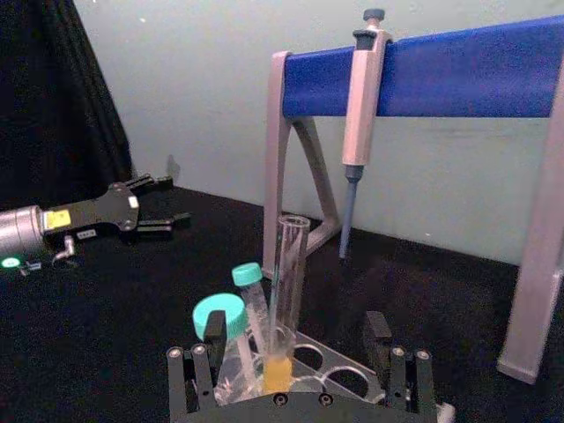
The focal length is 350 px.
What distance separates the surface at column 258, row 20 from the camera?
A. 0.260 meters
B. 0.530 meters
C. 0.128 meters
B
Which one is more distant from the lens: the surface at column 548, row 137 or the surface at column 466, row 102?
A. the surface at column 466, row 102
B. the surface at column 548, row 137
A
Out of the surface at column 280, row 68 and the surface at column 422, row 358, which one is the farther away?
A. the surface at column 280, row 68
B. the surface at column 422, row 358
A
